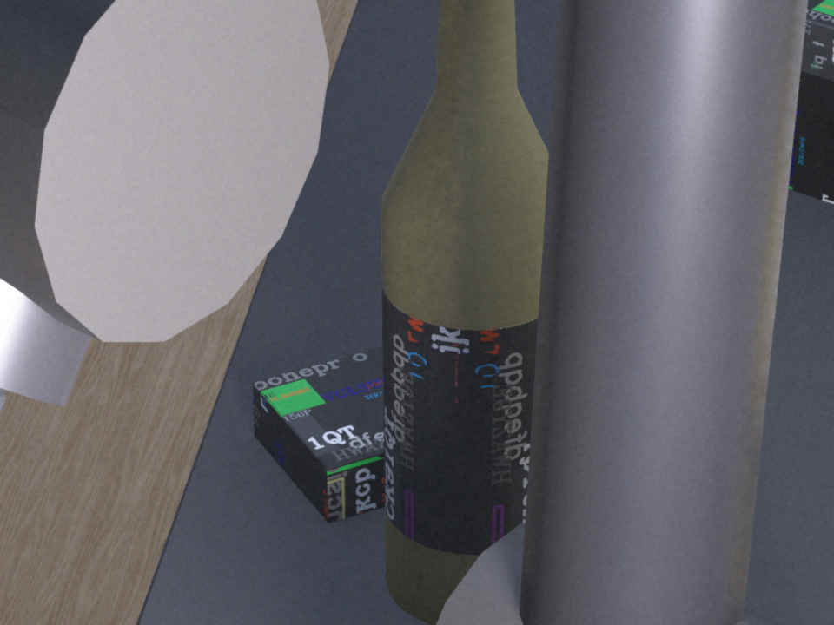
I'm trying to figure out if the spot at pixel (283, 386) or the spot at pixel (446, 98) is closer to the camera. Which? -> spot at pixel (446, 98)
Report the point-to-point distance between the spot at pixel (446, 98) and the spot at pixel (685, 120). Give it in centimetres. Roughly is fine. Number only. -> 30
If you stretched a string from the spot at pixel (572, 314) straight to the spot at pixel (433, 466), how long would it be, in centimetres? Roughly is fine. Number only. -> 31
Between the spot at pixel (235, 167) and the spot at pixel (572, 314), which is further from where the shot was taken? -> spot at pixel (572, 314)
